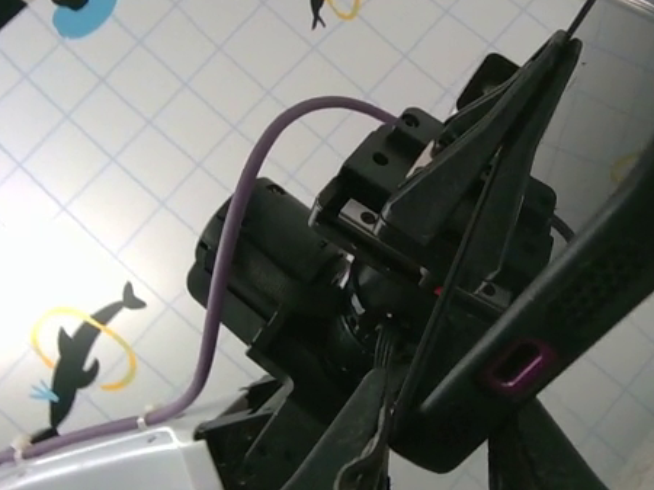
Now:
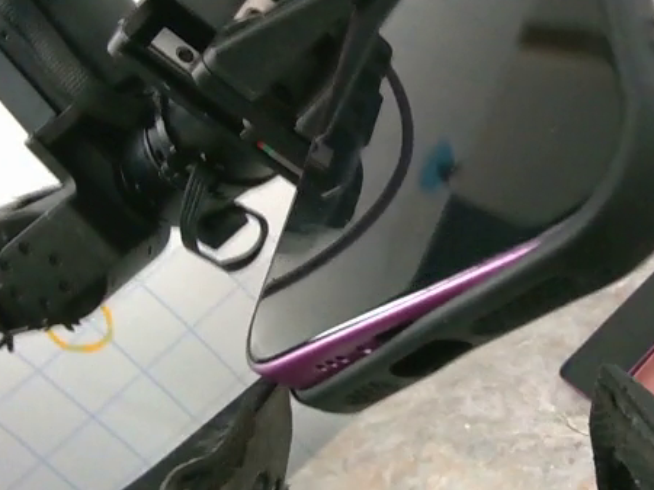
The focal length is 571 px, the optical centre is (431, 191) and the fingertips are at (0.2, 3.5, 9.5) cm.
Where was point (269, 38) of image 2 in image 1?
[433, 182]
